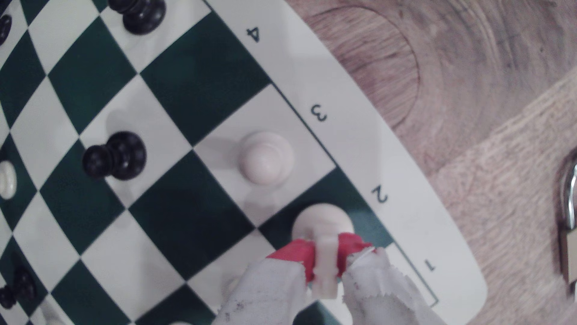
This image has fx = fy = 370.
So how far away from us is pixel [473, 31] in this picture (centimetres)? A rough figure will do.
13 centimetres
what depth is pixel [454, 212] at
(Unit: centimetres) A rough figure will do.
14 centimetres
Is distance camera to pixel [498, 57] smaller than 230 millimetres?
yes
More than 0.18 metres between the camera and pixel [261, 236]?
no
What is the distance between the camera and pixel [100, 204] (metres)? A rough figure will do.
0.13 metres
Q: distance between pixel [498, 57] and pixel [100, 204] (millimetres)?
178 millimetres
